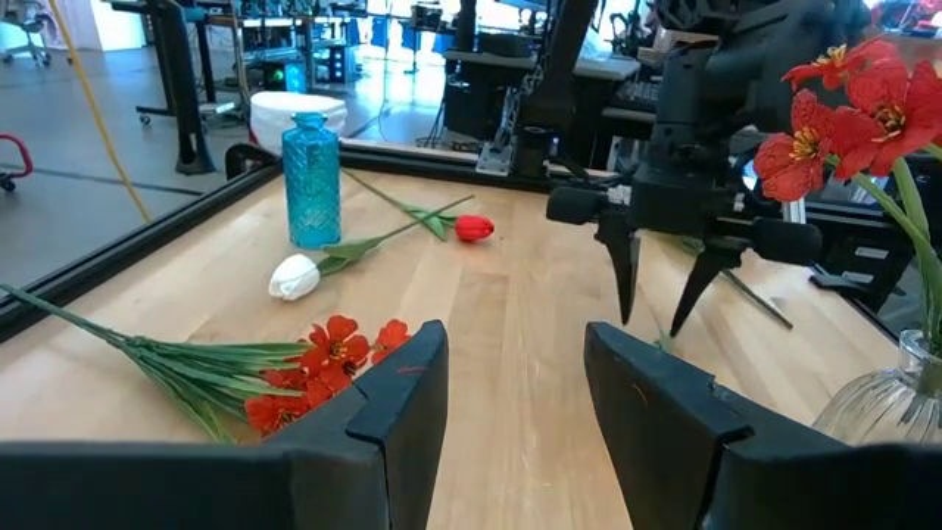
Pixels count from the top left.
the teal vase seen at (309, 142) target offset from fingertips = left: 17.4 cm, up: 1.4 cm, forward: 38.6 cm
